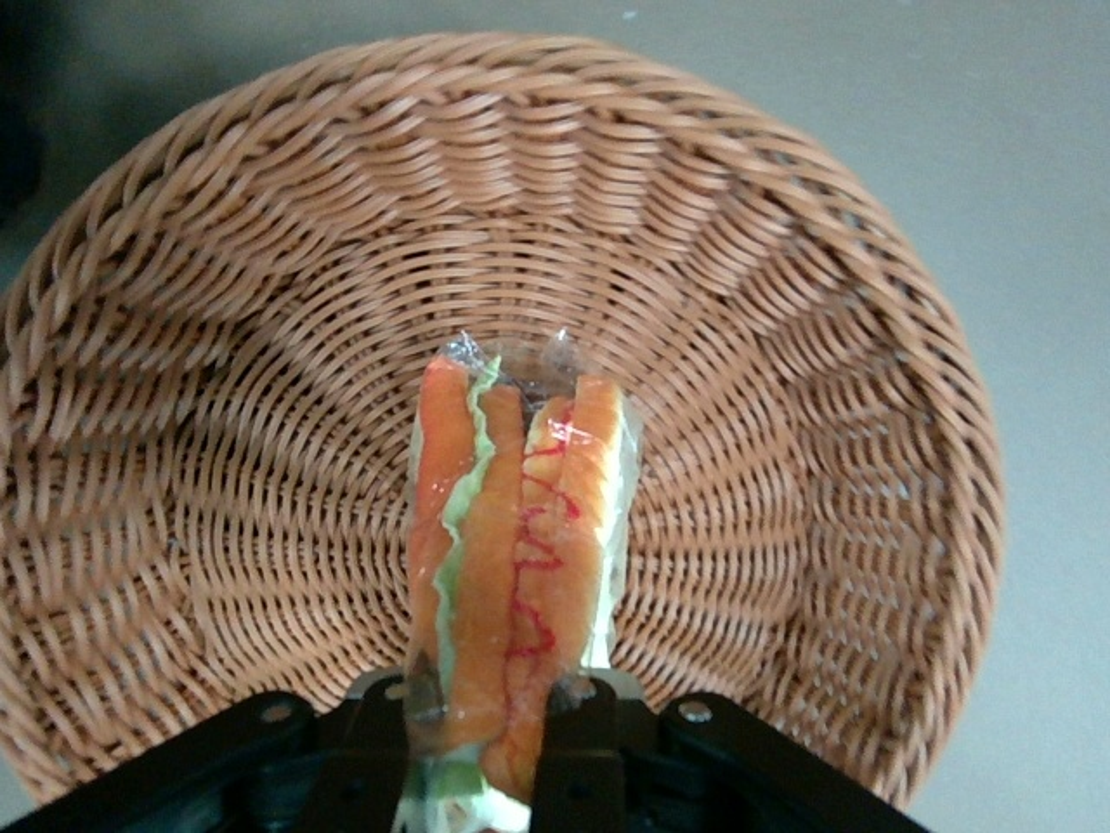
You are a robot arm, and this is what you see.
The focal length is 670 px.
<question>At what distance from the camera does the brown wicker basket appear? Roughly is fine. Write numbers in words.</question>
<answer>Two hundred eleven millimetres</answer>
